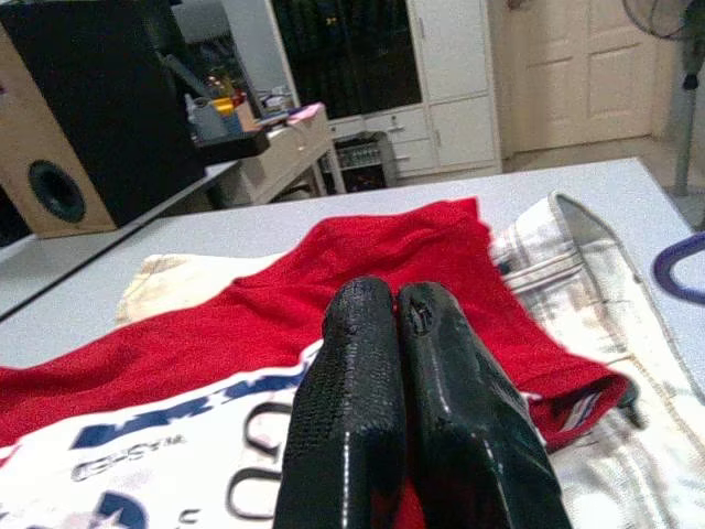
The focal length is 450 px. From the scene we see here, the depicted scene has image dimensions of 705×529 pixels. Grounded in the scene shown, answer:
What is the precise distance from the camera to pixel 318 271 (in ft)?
1.02

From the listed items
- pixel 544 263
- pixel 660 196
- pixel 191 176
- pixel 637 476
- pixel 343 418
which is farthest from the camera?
pixel 191 176

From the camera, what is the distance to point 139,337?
0.28 m

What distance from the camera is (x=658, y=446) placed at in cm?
18.0

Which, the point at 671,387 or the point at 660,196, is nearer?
the point at 671,387

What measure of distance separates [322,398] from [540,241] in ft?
0.78

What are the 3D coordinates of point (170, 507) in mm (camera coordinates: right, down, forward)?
(-74, 96, 178)

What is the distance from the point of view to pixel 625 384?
0.19 m

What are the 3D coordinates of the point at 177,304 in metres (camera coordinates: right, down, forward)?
(-0.153, 0.032, 0.387)

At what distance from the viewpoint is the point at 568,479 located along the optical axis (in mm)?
176

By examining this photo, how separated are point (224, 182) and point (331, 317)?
98.3cm

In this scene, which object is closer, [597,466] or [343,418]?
[343,418]

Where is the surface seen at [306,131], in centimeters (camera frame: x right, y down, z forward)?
(-13.4, -37.8, 124.9)

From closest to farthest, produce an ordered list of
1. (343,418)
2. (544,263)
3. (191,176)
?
(343,418), (544,263), (191,176)

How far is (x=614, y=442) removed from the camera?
0.609 feet

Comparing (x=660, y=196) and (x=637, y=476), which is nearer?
(x=637, y=476)

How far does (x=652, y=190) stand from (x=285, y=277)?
1.157 feet

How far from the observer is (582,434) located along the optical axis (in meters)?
0.19

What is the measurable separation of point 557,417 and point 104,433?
200mm

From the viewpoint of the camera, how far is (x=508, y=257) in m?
0.27

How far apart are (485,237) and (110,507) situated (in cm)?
23.0

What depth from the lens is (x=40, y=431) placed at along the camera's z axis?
0.640 ft
